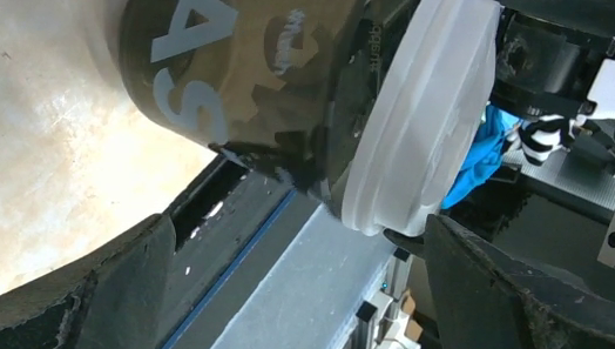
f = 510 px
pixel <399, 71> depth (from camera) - 5.1 in
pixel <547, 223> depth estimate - 171.2 in
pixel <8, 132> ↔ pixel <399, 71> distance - 5.0 in
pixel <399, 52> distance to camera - 5.1 in
